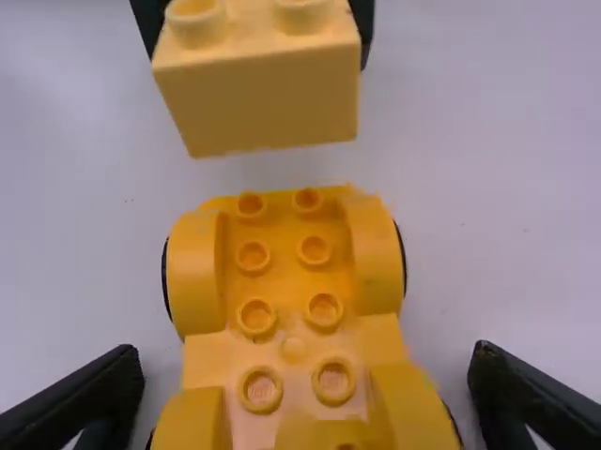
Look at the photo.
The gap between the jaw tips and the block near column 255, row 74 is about 3 inches.
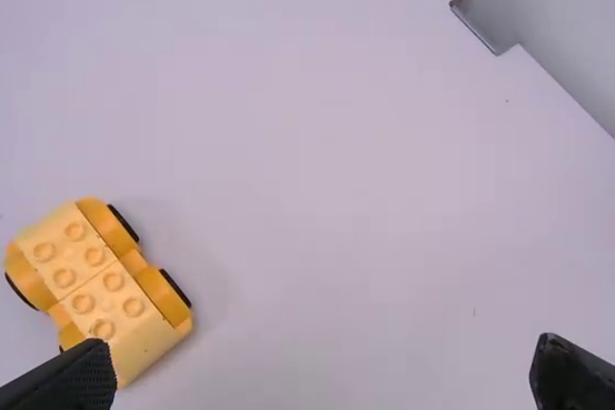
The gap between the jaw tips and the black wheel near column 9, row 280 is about 7 inches.
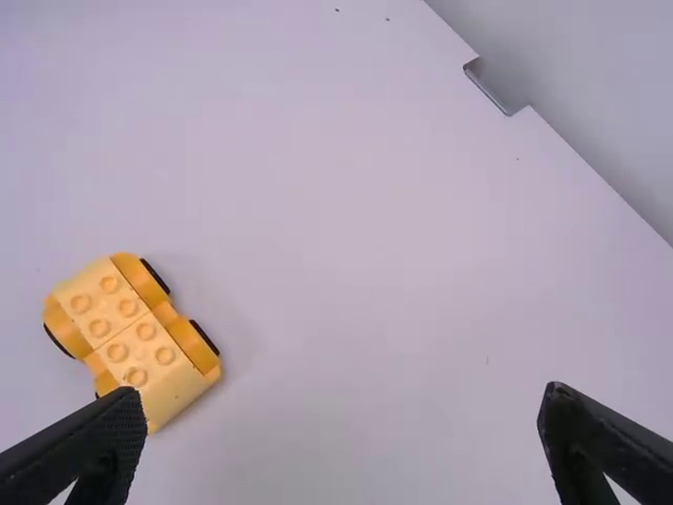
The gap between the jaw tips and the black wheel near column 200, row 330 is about 6 inches.
